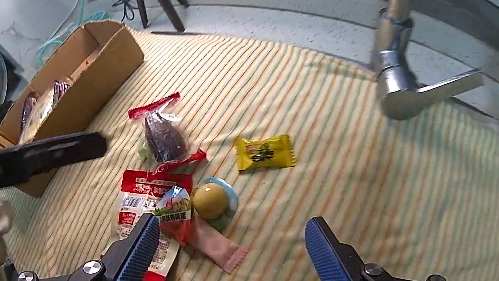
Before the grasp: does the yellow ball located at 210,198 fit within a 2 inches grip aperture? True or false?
True
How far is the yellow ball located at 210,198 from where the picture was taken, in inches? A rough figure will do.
7 inches
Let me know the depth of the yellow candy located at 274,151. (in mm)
202 millimeters
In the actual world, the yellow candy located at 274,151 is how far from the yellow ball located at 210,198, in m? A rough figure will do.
0.07 meters
